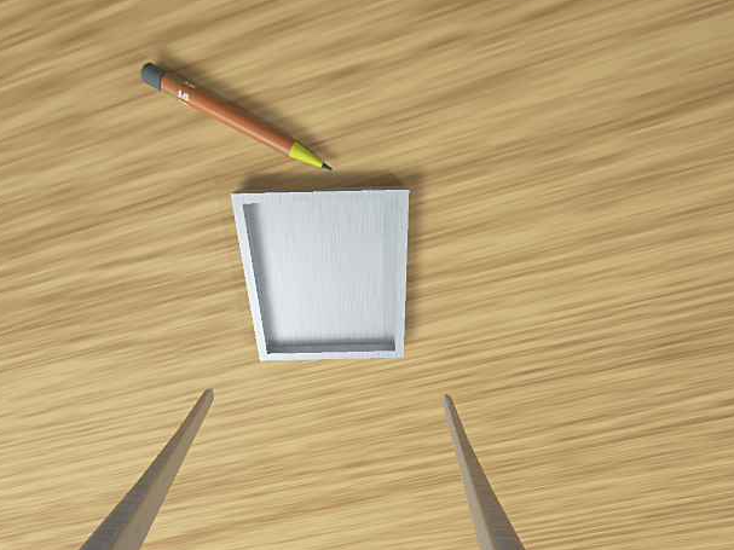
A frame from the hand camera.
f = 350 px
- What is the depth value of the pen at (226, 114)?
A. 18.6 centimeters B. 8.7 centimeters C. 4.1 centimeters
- A.
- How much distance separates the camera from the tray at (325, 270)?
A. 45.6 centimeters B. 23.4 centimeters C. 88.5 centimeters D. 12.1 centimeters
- B.
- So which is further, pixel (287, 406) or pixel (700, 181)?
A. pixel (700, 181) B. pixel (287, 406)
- B.
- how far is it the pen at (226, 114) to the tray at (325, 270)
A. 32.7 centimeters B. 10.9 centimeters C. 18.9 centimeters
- B.
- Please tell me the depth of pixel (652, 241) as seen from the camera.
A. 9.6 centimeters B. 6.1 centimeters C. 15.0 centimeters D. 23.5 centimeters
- D.
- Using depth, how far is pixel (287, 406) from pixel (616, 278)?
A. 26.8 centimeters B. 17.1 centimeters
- A.
